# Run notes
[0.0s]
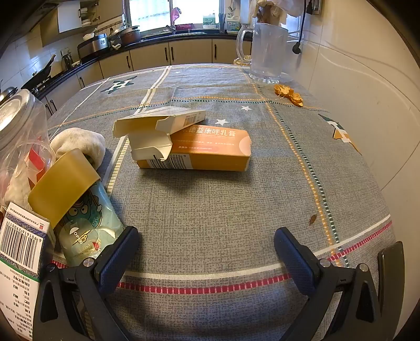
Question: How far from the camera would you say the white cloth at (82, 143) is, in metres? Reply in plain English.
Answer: The white cloth at (82, 143) sits about 0.108 metres away.

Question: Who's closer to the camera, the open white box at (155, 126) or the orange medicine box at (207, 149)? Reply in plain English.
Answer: The open white box is closer.

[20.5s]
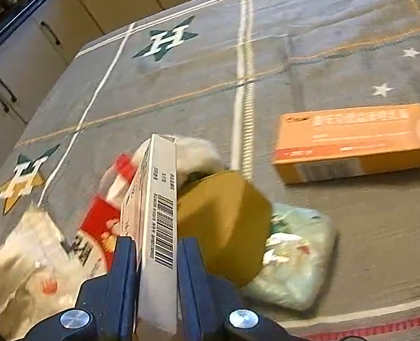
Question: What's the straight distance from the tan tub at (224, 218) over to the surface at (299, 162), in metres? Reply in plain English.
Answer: Looks like 0.068 metres.

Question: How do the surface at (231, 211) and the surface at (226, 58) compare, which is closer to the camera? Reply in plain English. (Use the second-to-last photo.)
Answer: The closer one is the surface at (231, 211).

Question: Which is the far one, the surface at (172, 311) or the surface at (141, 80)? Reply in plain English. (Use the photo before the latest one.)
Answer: Farther: the surface at (141, 80)

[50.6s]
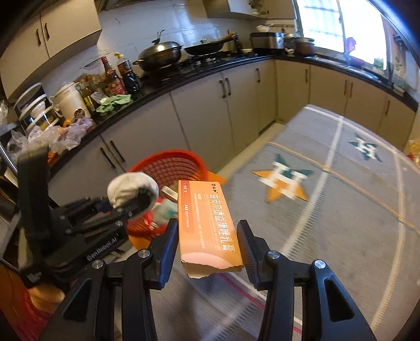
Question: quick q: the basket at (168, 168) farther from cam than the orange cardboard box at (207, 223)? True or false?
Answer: True

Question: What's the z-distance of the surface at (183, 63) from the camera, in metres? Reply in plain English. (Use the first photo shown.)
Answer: 1.128 metres, roughly.

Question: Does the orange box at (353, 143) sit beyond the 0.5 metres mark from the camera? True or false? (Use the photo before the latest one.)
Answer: False

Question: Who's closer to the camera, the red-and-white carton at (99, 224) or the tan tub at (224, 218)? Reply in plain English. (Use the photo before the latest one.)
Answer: the tan tub

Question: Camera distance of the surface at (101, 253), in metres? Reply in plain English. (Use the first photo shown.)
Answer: Close to 0.069 metres.

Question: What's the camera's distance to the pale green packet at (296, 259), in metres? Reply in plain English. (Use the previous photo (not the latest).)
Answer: I'd say 0.191 metres.

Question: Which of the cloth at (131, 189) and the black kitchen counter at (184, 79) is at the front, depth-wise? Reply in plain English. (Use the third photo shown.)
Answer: That's the cloth.

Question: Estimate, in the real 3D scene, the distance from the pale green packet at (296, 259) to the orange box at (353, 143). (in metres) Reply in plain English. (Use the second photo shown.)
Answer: It's about 0.080 metres.

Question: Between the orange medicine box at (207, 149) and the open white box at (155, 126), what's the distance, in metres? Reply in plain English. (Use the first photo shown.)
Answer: Best guess: 0.045 metres.

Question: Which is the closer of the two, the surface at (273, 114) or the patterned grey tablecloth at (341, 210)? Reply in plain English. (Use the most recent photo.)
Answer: the patterned grey tablecloth at (341, 210)

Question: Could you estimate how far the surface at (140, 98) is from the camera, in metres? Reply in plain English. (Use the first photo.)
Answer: It's 0.247 metres away.

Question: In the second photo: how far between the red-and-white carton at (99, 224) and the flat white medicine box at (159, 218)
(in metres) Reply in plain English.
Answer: 0.115 metres or so.

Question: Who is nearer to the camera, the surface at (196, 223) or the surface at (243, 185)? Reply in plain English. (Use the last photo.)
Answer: The surface at (196, 223) is closer to the camera.

